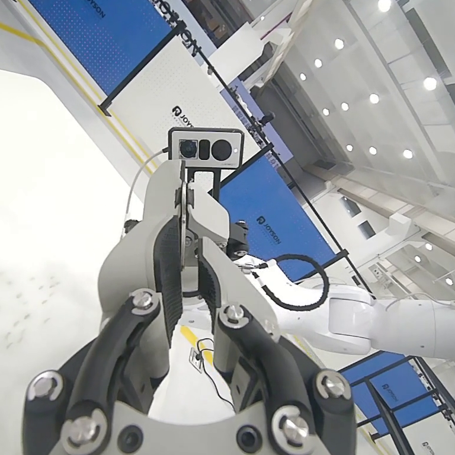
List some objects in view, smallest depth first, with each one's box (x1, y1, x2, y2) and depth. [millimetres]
- blue partition panel: [220, 158, 335, 281], 3137 mm
- blue partition panel: [342, 353, 439, 434], 3608 mm

